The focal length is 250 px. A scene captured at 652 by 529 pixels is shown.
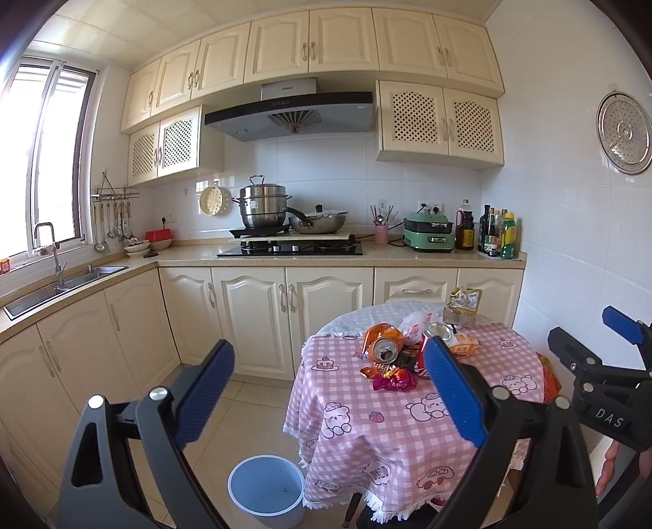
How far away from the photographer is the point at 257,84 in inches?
42.21

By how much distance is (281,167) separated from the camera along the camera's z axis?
1.55 metres

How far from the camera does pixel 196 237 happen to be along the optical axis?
5.722 feet

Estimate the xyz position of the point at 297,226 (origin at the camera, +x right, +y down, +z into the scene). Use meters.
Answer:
(-0.155, -0.235, 1.268)

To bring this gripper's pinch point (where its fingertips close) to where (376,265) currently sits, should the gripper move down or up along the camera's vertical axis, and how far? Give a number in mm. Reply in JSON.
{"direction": "up", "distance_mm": 66}

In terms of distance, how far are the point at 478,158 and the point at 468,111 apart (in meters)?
0.30

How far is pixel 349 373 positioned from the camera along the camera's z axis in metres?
0.46

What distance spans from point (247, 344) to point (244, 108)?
125.2 centimetres

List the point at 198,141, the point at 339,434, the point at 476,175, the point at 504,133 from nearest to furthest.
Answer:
the point at 339,434 → the point at 504,133 → the point at 198,141 → the point at 476,175

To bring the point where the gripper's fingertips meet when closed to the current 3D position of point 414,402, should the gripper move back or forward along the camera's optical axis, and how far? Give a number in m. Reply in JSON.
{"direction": "forward", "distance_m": 0.236}

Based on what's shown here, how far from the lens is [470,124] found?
1.07 m

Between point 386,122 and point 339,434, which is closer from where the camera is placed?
point 339,434

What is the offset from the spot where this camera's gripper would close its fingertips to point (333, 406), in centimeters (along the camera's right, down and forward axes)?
(0.9, 18.7, 24.2)

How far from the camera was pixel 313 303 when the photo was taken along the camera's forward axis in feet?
3.82

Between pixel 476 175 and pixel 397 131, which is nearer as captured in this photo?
pixel 397 131

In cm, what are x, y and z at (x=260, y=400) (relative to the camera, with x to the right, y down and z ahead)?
(-37.7, 71.9, 124.0)

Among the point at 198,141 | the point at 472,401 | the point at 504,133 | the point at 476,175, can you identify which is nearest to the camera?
the point at 472,401

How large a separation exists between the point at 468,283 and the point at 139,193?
2.33 metres

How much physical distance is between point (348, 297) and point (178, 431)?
3.570 feet

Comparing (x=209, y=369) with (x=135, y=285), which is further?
(x=135, y=285)

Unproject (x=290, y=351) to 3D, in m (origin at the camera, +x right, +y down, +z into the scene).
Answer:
(-0.197, 0.416, 1.257)

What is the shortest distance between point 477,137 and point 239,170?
5.076 ft

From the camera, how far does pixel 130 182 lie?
138.0 cm

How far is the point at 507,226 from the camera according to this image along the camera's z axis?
3.296 ft

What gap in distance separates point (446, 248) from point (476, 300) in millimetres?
629

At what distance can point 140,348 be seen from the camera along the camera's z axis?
103.8cm

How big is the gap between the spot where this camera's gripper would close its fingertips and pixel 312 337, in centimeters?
49.5
